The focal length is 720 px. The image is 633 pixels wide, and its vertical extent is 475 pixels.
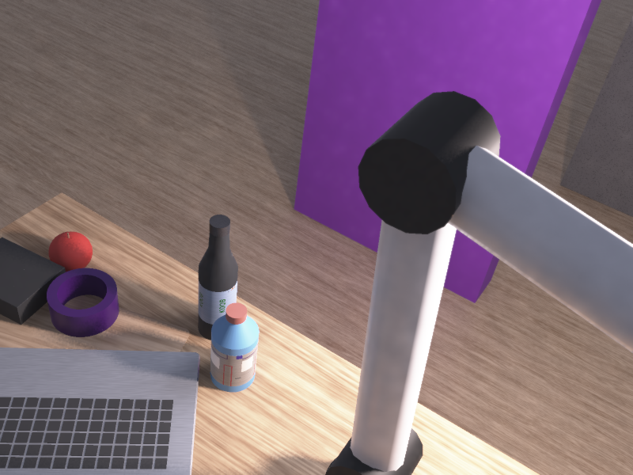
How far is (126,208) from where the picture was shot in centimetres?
246.8

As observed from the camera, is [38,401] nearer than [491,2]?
Yes

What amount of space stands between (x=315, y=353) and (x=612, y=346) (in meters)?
1.44

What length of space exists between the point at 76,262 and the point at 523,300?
159.3cm

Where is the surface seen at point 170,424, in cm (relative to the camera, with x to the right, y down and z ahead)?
(-20.8, 26.7, 102.2)

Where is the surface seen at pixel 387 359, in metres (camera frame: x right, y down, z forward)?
(0.074, 0.127, 0.748)

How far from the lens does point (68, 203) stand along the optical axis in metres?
1.37

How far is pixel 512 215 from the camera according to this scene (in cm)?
57.0

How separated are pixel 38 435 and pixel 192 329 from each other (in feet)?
0.94

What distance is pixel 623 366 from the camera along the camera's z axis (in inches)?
86.29

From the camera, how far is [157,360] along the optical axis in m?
1.10

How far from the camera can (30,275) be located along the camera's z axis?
3.820 feet

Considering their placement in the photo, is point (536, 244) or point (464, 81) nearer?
point (536, 244)

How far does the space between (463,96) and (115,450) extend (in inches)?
26.73

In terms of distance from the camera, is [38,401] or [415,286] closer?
[415,286]

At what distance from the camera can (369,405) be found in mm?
807

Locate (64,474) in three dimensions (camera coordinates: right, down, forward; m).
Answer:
(-0.334, 0.314, 0.949)

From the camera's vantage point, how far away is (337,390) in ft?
3.66

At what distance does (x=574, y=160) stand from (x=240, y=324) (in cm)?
211.7

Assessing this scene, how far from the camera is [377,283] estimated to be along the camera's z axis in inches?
27.88

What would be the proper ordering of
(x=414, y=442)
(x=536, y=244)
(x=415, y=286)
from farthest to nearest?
(x=414, y=442)
(x=415, y=286)
(x=536, y=244)

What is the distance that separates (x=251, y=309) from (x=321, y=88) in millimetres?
1151

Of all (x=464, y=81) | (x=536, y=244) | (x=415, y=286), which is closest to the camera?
(x=536, y=244)
